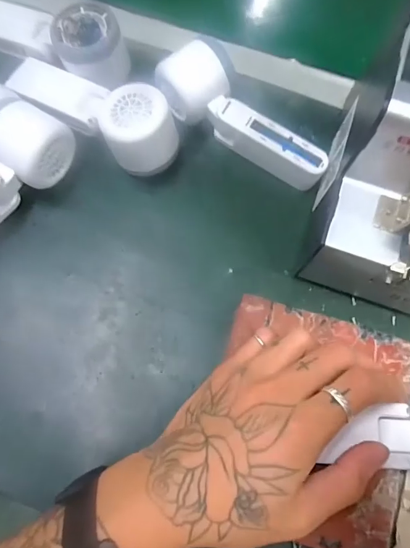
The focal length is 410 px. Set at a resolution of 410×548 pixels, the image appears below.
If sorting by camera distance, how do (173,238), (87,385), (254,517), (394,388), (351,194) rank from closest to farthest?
1. (254,517)
2. (394,388)
3. (351,194)
4. (87,385)
5. (173,238)

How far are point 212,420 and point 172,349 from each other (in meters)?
0.100

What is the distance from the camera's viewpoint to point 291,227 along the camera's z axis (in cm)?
35.2

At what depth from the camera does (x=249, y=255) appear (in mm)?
348

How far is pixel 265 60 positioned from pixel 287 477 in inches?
14.60

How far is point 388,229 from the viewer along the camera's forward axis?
27.3 centimetres

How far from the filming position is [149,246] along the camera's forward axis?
0.348 m

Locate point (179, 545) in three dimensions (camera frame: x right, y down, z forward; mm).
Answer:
(-13, 141, 213)

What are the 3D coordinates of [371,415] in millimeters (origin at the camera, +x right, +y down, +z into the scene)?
(104, 89, 256)

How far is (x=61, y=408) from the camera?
1.014 ft

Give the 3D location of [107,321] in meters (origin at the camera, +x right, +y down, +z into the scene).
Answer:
(-0.078, 0.038, 0.325)

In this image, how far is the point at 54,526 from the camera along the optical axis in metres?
0.226

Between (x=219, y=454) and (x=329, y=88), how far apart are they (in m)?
0.337

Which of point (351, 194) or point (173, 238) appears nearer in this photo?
point (351, 194)

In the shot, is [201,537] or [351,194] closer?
[201,537]

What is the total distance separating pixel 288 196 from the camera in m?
0.356

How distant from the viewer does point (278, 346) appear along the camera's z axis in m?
0.252

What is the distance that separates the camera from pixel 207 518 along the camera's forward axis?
212 millimetres

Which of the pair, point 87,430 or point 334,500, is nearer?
point 334,500

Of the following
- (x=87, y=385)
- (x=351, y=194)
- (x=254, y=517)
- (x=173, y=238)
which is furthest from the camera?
(x=173, y=238)

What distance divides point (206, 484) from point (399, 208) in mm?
209

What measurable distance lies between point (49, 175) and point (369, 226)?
0.254 metres

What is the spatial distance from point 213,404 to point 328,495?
0.257 feet
